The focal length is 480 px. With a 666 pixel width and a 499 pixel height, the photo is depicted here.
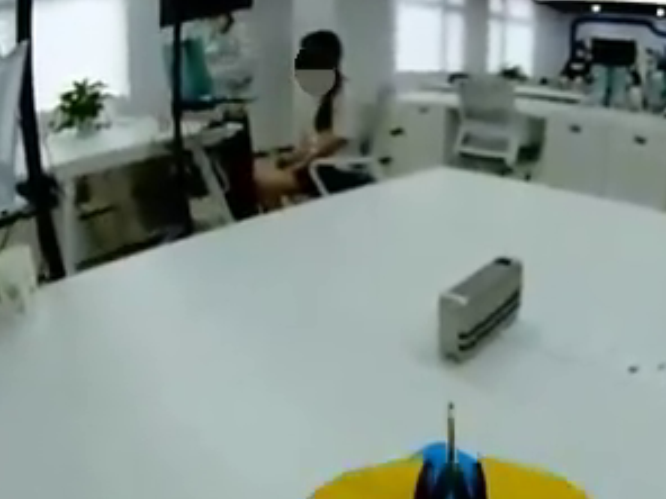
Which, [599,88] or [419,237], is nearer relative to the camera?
[419,237]

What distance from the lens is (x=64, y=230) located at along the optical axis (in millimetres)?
1820

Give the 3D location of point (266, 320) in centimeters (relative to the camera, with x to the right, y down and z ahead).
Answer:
(-7.6, 7.9, 53.0)

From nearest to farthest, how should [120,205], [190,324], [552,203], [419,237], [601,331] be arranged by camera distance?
[601,331]
[190,324]
[419,237]
[552,203]
[120,205]

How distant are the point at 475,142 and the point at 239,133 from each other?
1505 millimetres

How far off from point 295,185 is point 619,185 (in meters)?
1.739

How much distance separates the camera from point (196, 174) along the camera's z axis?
234.1 cm

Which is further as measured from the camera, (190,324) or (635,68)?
(635,68)

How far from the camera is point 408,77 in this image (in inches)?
211.06

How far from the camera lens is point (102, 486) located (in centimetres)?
30.5

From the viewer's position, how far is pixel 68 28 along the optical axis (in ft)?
11.680

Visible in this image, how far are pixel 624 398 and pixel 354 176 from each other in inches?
77.11

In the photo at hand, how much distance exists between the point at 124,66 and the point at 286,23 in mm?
1798

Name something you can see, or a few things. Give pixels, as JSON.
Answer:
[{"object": "tweezers", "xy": [451, 437]}]

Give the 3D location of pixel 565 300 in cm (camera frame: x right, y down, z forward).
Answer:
(27.2, 6.3, 51.4)

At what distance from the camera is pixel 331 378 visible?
42.5 centimetres

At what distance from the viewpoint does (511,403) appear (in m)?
0.367

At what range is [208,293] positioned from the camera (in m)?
0.599
